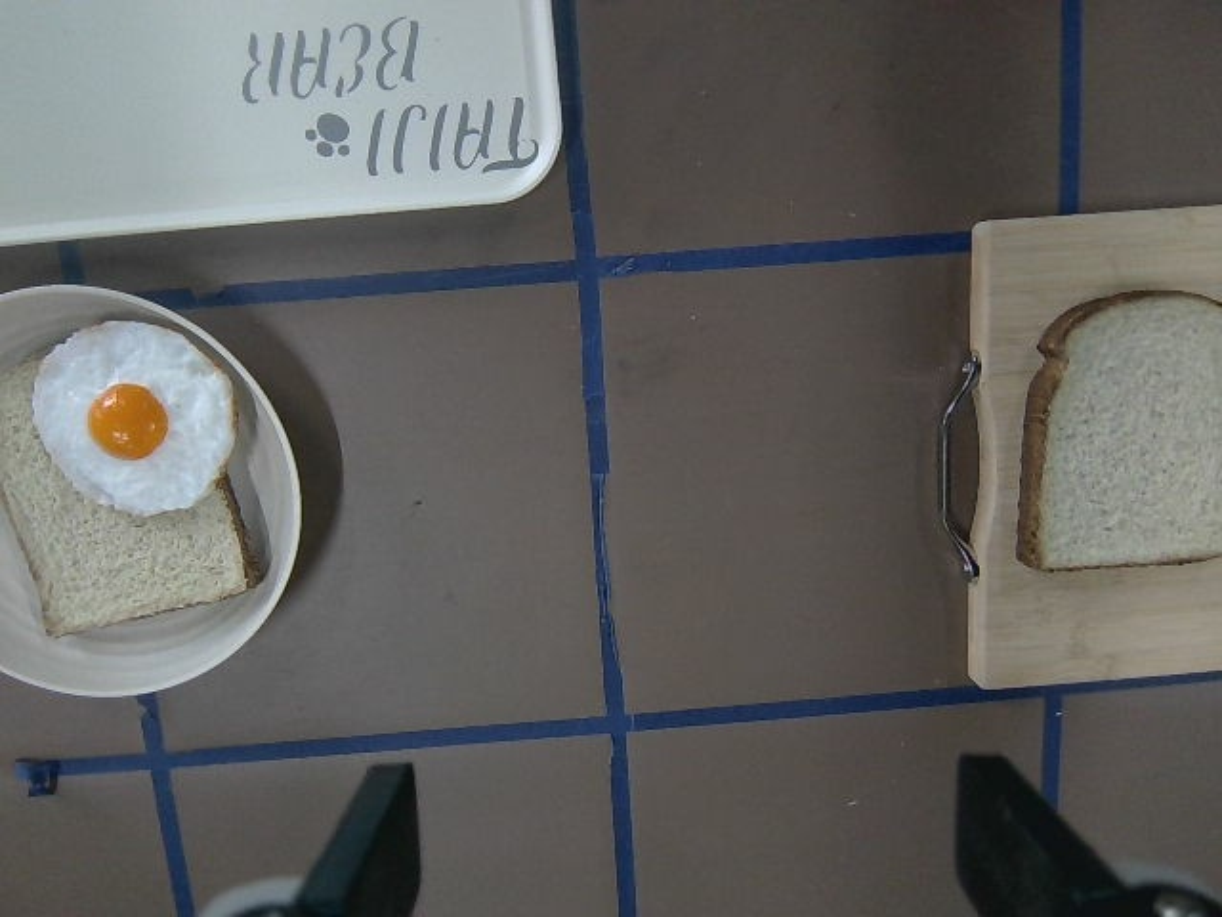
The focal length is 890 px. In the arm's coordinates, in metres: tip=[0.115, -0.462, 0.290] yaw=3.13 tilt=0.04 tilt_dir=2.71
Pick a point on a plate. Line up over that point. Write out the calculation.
Plate: at (121, 660)
Where the gripper would land: (620, 500)
Offset right in the picture ≈ -0.251 m
Offset up in the picture ≈ -0.071 m
Picture right, in the arm's axes = (cos(yaw), sin(yaw)) = (cos(3.13), sin(3.13)) = (-1.000, 0.012)
Picture up, in the arm's axes = (-sin(yaw), cos(yaw)) = (-0.012, -1.000)
Move = offset right * picture right + offset up * picture up = -0.251 * (-1.000, 0.012) + (-0.071) * (-0.012, -1.000) = (0.252, 0.068) m
Goal = tip + move = (0.115, -0.462) + (0.252, 0.068) = (0.367, -0.394) m
Length of the move = sqrt(0.252^2 + 0.068^2) = 0.261 m
Lined up to begin with (within 0.02 m)? 0.261 >= 0.02, so no
